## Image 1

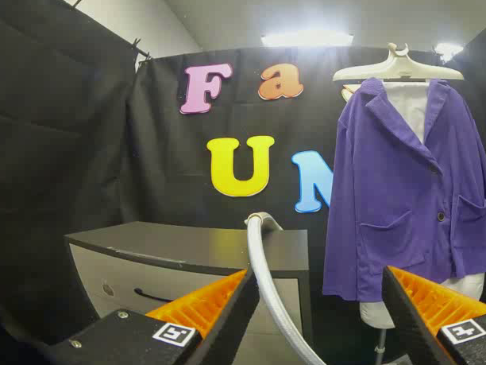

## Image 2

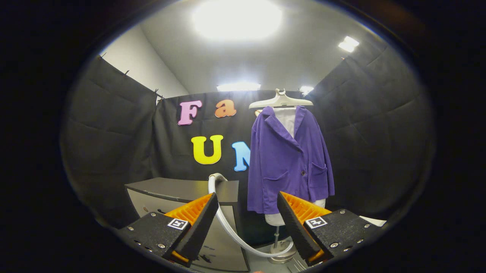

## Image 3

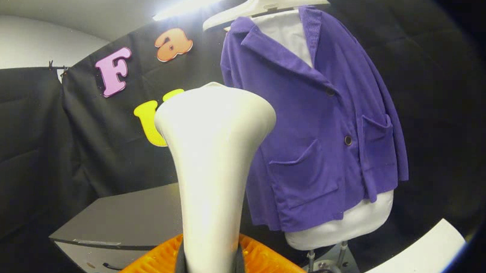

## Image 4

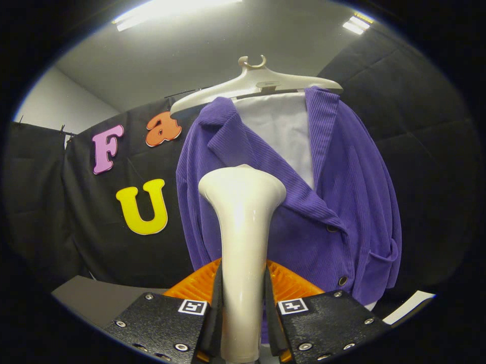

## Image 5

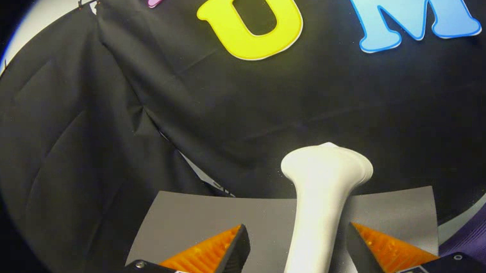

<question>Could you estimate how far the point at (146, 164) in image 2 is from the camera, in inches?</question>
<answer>36</answer>
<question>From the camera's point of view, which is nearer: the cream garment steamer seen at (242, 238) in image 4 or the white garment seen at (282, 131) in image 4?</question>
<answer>cream garment steamer</answer>
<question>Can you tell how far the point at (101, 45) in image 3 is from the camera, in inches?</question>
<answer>79</answer>
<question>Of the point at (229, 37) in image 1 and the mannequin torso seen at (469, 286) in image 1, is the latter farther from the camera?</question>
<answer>nope</answer>
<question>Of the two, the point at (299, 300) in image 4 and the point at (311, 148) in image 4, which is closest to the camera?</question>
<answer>point at (299, 300) in image 4</answer>
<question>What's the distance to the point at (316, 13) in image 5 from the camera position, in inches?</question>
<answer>18</answer>
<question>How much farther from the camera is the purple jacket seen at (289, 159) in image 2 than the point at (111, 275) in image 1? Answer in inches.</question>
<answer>4</answer>
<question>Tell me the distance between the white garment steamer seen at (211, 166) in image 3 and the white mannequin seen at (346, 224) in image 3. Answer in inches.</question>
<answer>20</answer>
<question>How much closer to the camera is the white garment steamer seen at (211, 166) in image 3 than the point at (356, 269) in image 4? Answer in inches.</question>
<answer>3</answer>
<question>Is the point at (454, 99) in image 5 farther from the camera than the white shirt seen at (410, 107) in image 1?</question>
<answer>nope</answer>
